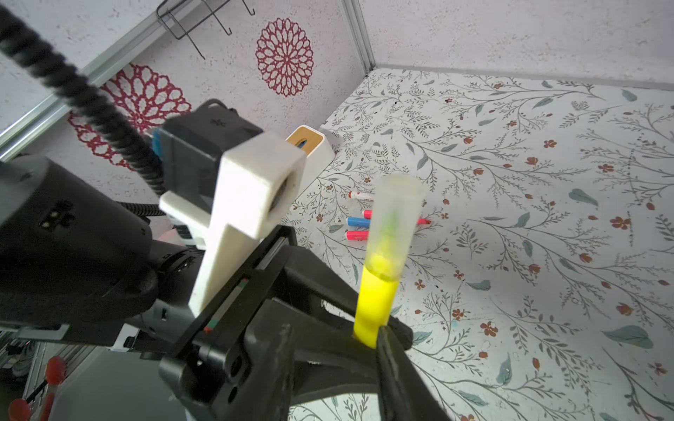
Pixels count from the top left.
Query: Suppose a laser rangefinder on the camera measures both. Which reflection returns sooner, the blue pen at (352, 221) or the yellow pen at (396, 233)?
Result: the yellow pen
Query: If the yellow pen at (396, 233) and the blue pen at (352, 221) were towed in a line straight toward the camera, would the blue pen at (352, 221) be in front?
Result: no
